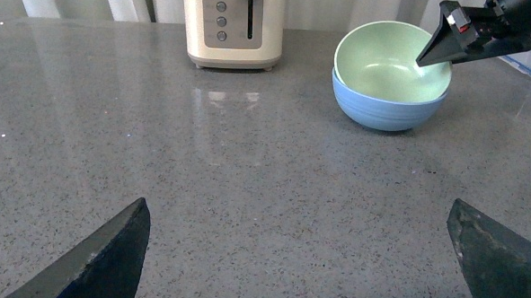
The camera sees the green bowl @ 376,54 at a depth of 0.47 m.
The side offset from the fingertips to the blue bowl @ 376,113 works out to 0.12 m to the right.
The axial distance from the jaws to the blue bowl @ 376,113 is 0.27 m.
To grasp the green bowl @ 376,54, the jaws have to slide right.
